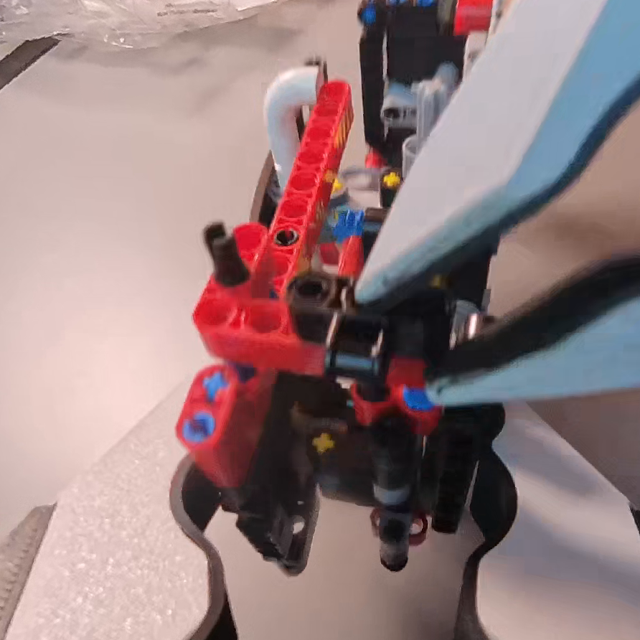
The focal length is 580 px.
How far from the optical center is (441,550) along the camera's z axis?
0.17 metres

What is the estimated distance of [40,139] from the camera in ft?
1.31

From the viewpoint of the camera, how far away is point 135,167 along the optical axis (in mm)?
362

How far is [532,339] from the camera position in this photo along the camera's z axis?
6.9cm

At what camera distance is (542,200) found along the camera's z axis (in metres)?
0.06

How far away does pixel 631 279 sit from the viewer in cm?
6.4

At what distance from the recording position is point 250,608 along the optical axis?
16.6cm

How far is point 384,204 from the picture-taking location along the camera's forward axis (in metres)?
0.13

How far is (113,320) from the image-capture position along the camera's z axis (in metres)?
0.27
